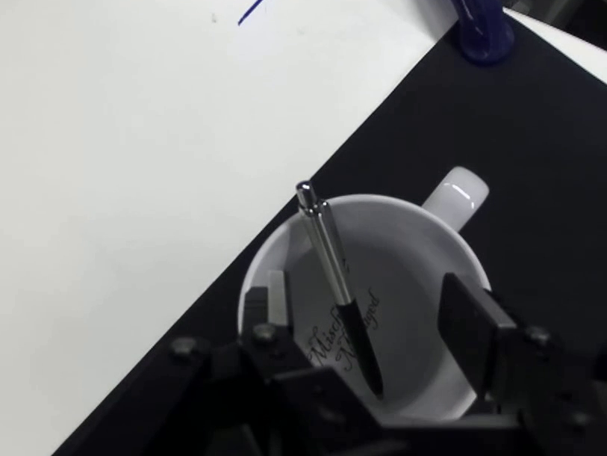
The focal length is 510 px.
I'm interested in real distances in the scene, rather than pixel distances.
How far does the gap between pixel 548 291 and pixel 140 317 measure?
0.722 ft

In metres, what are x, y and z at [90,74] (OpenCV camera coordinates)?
(-0.136, -0.098, 0.319)

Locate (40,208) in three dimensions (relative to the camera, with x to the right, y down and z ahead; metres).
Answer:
(-0.159, -0.012, 0.298)

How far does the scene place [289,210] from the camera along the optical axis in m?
0.293

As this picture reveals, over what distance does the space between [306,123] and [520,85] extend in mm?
124

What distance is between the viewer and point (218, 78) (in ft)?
1.033

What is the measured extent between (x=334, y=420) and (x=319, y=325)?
0.561ft

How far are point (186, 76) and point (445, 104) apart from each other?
0.157m

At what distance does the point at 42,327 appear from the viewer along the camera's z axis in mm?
281

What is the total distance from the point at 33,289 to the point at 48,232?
0.113ft

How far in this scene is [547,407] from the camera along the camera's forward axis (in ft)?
0.302

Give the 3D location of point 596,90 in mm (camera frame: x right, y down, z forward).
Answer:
(164, -77, 302)

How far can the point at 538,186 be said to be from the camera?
290 millimetres

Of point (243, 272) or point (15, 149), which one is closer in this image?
point (243, 272)

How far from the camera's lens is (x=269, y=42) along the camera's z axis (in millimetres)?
319

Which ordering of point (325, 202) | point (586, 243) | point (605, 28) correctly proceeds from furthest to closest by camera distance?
point (605, 28) > point (586, 243) > point (325, 202)

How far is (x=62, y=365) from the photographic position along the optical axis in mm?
275

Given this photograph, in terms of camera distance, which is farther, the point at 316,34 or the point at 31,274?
the point at 316,34

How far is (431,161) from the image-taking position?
29.6cm

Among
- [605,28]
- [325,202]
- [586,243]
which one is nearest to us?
[325,202]

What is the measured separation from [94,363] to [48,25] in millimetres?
222

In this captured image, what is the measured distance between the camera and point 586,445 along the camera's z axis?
0.082 meters

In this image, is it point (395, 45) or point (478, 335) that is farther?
point (395, 45)
